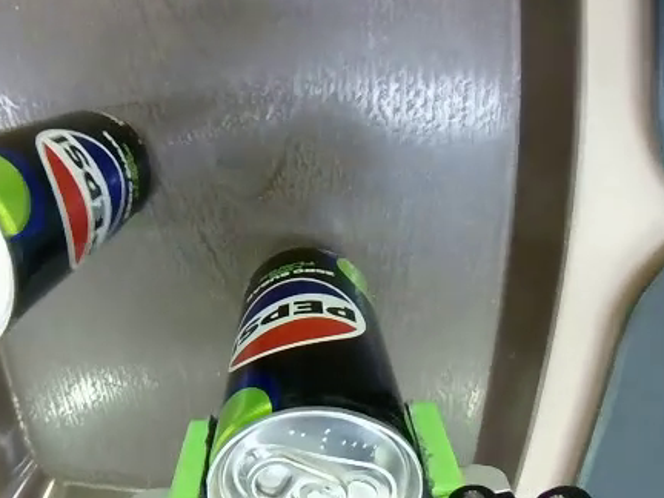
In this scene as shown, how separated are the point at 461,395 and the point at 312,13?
0.618ft

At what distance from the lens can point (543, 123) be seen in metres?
0.217

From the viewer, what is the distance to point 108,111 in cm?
21.3

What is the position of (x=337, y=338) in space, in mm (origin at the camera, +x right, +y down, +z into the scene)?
(2, 26, 158)

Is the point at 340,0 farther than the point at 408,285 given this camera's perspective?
No

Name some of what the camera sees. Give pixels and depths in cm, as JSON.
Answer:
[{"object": "dark soda can", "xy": [308, 408], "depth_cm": 12.6}]

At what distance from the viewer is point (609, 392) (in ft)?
0.896

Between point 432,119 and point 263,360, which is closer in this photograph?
point 263,360

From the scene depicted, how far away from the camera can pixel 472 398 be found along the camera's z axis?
0.267 metres

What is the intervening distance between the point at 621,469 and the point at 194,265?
0.917 ft

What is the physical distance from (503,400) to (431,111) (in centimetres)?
14.3

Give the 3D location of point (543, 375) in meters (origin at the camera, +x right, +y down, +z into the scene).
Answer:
(0.098, 0.057, 0.240)

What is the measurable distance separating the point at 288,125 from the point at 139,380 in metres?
0.142

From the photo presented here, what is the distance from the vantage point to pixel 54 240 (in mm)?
132

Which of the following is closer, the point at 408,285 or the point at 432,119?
the point at 432,119

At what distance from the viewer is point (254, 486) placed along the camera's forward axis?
4.95 inches

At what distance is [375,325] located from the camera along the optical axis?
0.182 metres

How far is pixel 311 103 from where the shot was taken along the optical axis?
0.711ft
